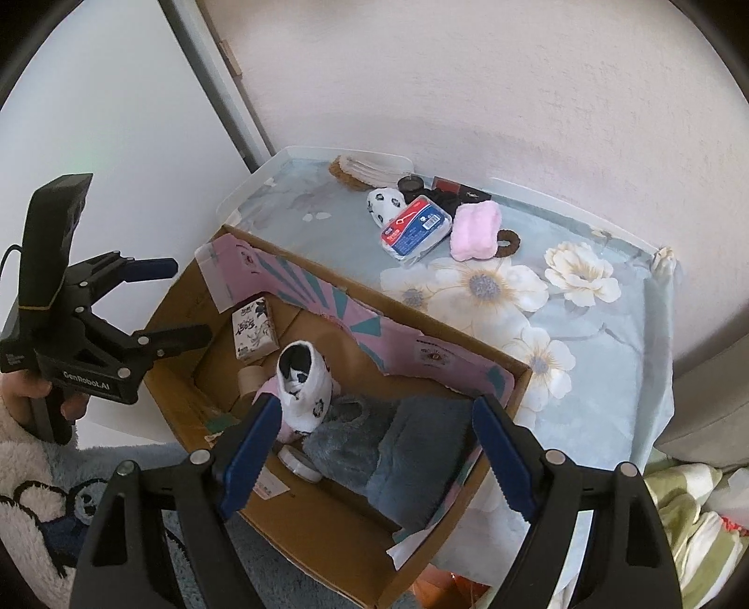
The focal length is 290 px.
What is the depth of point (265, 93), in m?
0.335
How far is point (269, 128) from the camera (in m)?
0.405
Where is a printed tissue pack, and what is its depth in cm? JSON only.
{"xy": [255, 330], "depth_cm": 27.5}
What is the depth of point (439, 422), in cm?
18.6
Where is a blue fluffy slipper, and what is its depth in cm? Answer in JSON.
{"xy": [403, 445], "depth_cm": 17.9}
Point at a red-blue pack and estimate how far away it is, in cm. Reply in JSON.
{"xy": [417, 230], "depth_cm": 28.8}
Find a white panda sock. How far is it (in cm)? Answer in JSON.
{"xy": [304, 389], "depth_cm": 19.1}
